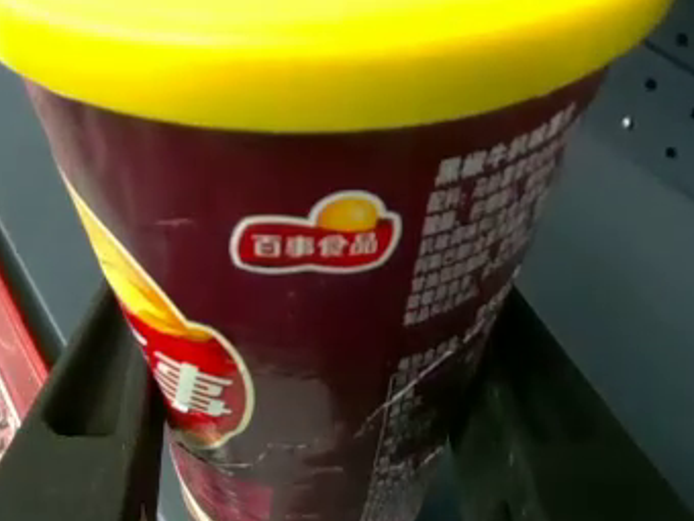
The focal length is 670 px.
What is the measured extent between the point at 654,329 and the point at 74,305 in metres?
0.246

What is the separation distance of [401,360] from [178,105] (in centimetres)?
4.2

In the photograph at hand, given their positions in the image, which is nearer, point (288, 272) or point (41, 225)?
point (288, 272)

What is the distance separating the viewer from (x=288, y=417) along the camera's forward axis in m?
0.082

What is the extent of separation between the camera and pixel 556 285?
0.317m

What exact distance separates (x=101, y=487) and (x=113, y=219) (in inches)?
1.28

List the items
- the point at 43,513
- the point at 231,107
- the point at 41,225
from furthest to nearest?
the point at 41,225 > the point at 43,513 > the point at 231,107

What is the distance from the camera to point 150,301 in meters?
0.069

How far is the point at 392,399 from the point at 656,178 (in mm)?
328

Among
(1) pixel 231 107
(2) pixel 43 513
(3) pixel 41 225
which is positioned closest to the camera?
(1) pixel 231 107

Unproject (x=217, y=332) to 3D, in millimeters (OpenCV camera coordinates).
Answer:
(-14, 8, 69)

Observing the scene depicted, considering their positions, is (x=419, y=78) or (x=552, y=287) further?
(x=552, y=287)

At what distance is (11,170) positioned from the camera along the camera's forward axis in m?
0.312

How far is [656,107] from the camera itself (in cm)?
36.0

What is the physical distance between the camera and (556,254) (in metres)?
0.329

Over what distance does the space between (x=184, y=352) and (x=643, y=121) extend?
0.345m

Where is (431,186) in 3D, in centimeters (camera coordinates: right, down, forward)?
(0.7, -0.6, 5.7)

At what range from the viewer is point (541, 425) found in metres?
0.088

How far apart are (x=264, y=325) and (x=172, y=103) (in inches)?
1.12

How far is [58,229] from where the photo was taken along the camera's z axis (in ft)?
0.965

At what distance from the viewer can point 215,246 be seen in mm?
59

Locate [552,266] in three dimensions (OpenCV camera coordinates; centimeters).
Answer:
(9.1, 0.3, 32.4)

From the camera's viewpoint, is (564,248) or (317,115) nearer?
(317,115)
